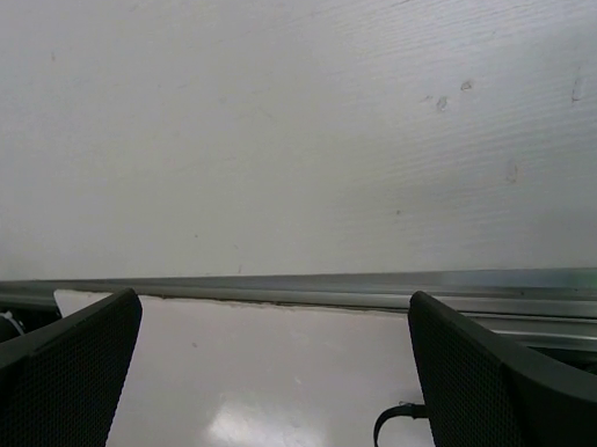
Operator: What distance separates pixel x=388, y=402 from the camera? Roughly is fine.
Robot: roughly 33 cm
Operator: quick check: pixel x=515, y=423 or pixel x=506, y=224 closer to cam?
Robot: pixel x=515, y=423
Operator: In terms of distance to the camera, which is greater: pixel x=187, y=166 or pixel x=306, y=13?
Robot: pixel x=187, y=166
Operator: whats closer to the camera pixel x=179, y=293 or pixel x=293, y=156
Robot: pixel x=293, y=156
